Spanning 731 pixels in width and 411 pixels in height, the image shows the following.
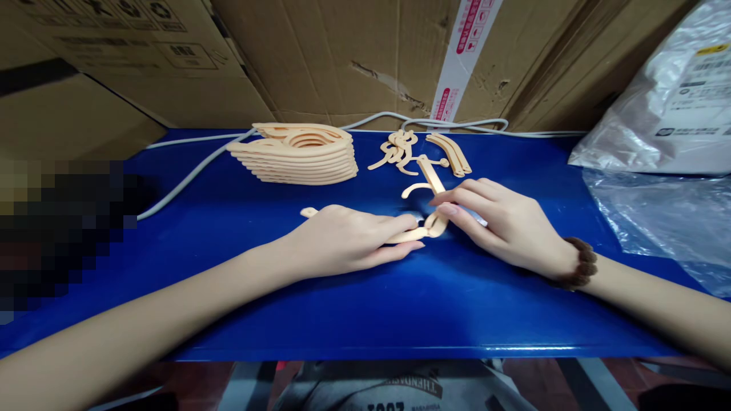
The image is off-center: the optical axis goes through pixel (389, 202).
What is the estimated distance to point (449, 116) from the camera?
336 millimetres

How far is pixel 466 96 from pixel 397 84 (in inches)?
4.57

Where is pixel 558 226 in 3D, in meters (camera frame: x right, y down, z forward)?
(0.216, 0.041, 0.235)

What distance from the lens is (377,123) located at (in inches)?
13.42

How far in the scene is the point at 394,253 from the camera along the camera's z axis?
165 millimetres

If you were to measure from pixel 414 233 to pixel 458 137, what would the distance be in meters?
0.329

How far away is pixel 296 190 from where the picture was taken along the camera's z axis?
25.8 centimetres

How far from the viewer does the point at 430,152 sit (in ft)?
1.022

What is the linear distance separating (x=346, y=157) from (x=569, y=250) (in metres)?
0.248

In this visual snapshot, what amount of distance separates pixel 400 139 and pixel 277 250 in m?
0.280

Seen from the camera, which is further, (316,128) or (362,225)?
(316,128)

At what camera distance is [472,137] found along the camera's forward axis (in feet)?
1.259

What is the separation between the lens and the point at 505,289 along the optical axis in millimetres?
181

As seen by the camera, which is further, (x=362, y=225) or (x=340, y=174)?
(x=340, y=174)

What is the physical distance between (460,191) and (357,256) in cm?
11.4

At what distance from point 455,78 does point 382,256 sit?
350mm

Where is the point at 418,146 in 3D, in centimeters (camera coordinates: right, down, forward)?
(5.2, -13.0, 32.0)

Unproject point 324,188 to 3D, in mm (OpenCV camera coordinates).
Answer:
(-90, -26, 259)

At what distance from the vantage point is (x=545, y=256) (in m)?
0.152

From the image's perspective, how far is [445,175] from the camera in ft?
0.920
